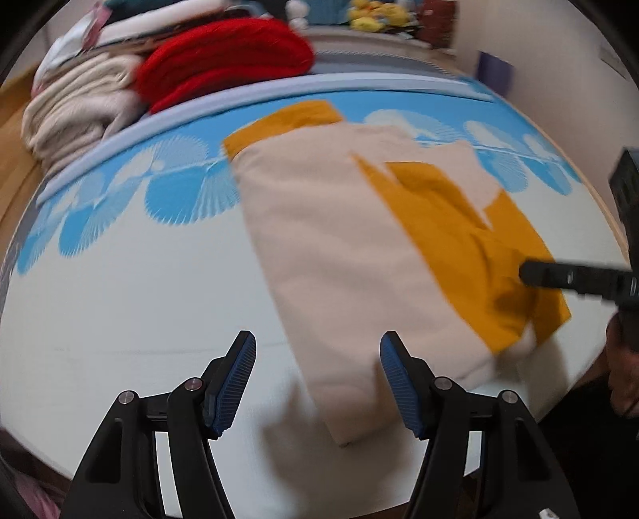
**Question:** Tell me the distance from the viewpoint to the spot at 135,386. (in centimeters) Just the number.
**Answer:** 20

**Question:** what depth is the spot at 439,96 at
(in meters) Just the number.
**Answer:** 0.60

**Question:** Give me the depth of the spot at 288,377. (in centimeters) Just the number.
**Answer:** 22

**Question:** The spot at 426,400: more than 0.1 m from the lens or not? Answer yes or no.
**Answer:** No.

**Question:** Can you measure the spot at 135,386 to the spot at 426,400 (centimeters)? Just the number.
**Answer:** 29

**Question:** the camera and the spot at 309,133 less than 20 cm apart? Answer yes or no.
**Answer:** No.

